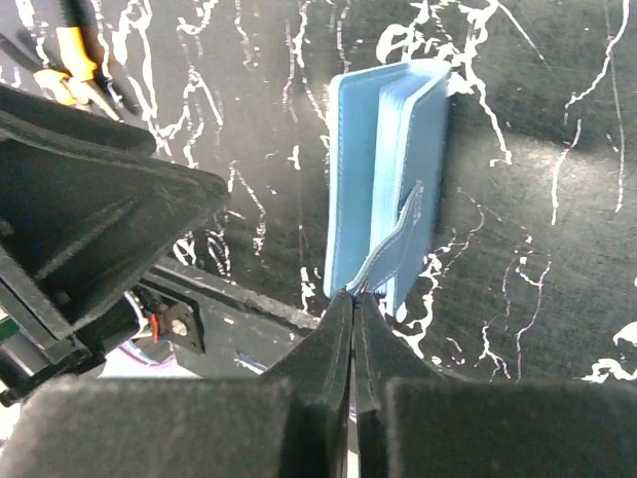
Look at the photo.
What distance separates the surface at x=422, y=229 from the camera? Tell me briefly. It's roughly 24.9 centimeters from the lens.
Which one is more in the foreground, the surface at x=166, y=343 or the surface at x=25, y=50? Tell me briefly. That's the surface at x=25, y=50.
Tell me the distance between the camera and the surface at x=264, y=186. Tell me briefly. That's 32.2 centimeters.
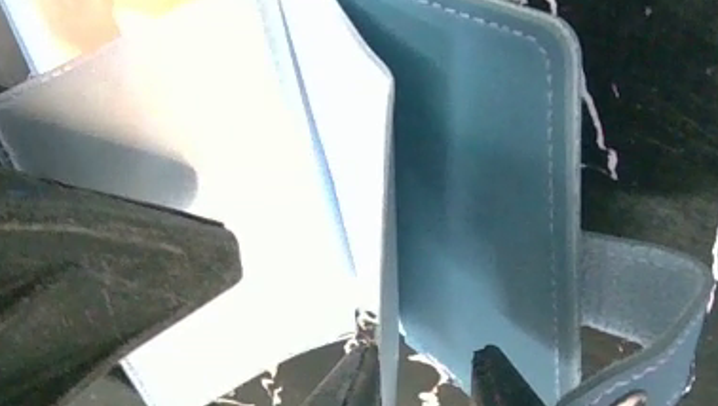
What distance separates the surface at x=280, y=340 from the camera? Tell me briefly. It's roughly 19.9 centimeters from the lens.
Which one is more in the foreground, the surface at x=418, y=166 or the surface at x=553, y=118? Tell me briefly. That's the surface at x=553, y=118.
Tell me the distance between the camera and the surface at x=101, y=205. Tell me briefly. That's 12.9 centimeters.
